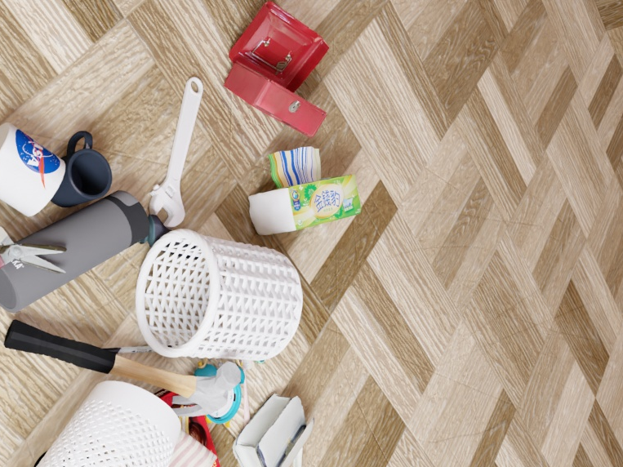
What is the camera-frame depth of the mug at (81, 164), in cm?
107.2
